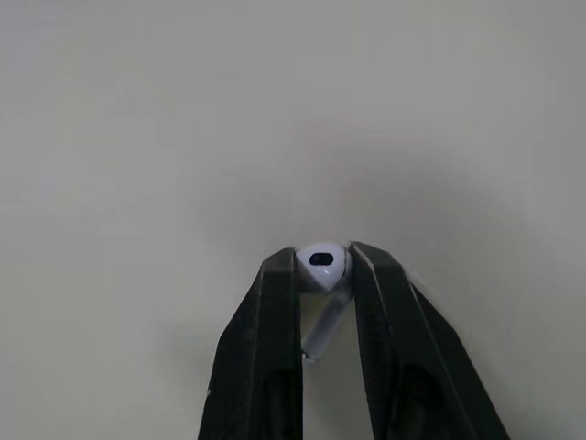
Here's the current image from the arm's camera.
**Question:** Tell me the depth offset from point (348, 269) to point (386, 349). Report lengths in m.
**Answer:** approx. -0.027 m

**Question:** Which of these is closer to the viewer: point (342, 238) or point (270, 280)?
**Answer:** point (270, 280)

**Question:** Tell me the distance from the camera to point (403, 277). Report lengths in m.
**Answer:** approx. 0.076 m

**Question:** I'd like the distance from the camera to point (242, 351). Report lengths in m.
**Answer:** approx. 0.065 m

